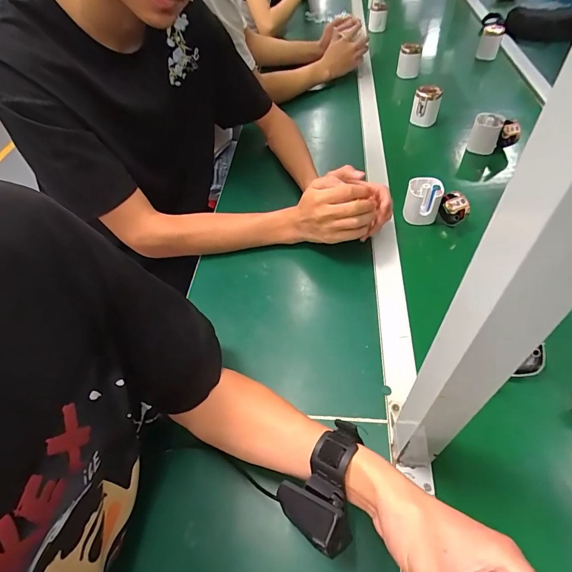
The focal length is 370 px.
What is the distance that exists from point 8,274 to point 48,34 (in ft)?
1.59

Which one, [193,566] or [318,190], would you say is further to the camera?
[318,190]

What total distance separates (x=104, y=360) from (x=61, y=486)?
3.27 inches

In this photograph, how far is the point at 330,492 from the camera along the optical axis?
1.028 ft

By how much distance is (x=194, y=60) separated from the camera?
2.262 feet

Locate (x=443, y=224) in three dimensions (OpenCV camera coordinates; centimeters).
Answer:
(28.5, -11.2, 66.5)

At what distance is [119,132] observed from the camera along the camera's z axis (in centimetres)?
60.4

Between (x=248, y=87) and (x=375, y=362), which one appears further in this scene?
(x=248, y=87)

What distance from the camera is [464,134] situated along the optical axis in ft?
2.62

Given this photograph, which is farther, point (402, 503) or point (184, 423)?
point (184, 423)

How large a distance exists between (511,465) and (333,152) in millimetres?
781

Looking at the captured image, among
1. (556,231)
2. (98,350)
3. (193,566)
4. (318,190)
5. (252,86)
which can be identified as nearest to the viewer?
(556,231)

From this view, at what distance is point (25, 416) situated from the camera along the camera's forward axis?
21.4 cm

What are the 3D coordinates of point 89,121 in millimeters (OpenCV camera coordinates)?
(-292, -243, 545)

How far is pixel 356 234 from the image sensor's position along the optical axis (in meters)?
0.56

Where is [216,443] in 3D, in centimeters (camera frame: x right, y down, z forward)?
(-7.4, 16.9, 39.5)

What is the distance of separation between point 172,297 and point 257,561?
300 millimetres

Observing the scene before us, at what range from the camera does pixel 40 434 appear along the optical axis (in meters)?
0.22

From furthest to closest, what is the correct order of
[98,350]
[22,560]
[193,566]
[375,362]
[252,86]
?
1. [252,86]
2. [375,362]
3. [193,566]
4. [98,350]
5. [22,560]

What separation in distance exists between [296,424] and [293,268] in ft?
1.04

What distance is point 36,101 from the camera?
0.50 m

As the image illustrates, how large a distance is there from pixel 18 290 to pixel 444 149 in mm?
878

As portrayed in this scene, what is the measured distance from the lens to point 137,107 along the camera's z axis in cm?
60.7
